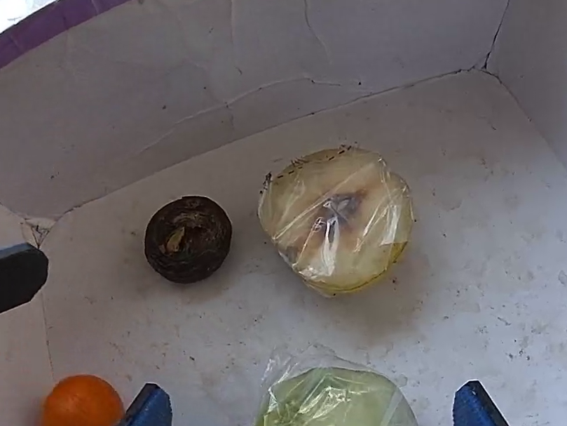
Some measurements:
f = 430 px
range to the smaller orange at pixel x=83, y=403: 14.7 cm
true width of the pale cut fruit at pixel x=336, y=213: 5.7 cm
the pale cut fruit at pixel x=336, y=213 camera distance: 16.7 cm
